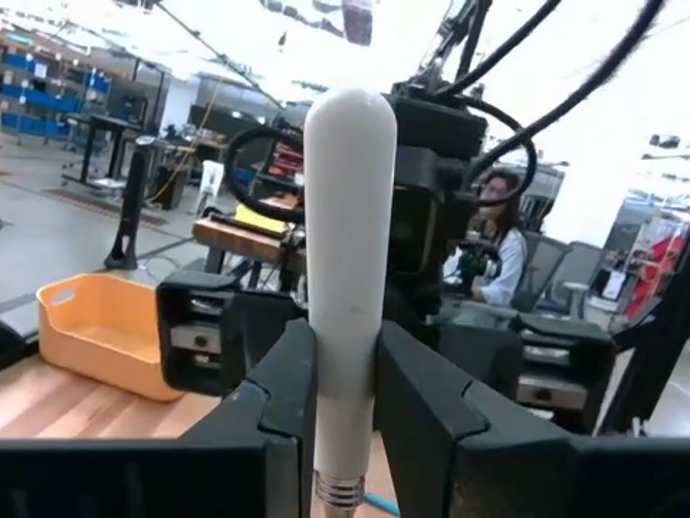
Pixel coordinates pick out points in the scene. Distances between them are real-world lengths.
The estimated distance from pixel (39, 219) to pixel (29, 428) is 14.5 feet.
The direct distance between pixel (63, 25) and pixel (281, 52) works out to 7.9 feet.
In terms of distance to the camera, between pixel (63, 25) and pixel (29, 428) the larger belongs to pixel (63, 25).
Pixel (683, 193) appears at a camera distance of 16.7 feet.
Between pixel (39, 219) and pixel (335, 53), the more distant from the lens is pixel (335, 53).
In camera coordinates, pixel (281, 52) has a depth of 16.8 feet.
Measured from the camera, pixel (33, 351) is 1.7 feet away.
